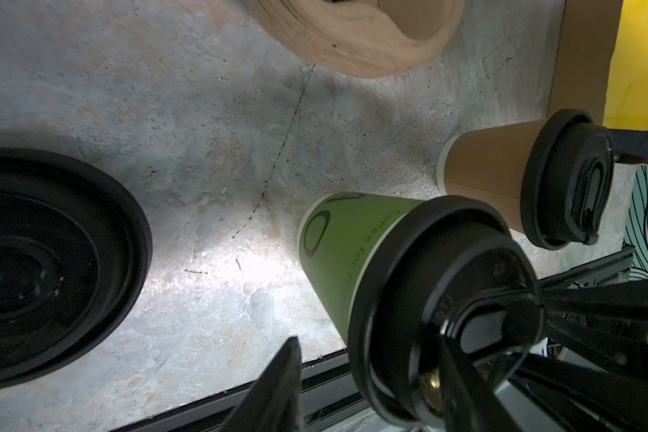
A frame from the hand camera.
Query: If a torch held at the camera lights two identical objects, which ends up lit more weakly, the brown cup at x=487, y=169 or the green cup at x=350, y=250?
Result: the brown cup
Query: Using pixel coordinates with the origin at the top-left corner, does the brown cup at x=487, y=169 have a larger x value than the green cup at x=350, y=250?
Result: yes
Query: Turned upside down, would this picture show the brown cup at x=487, y=169 on the gripper's left?
Result: yes
Query: After exchanging the positions of the green cup at x=350, y=250 and the brown cup at x=487, y=169, would the camera see the brown cup at x=487, y=169 as the more distant of the two?
Result: no
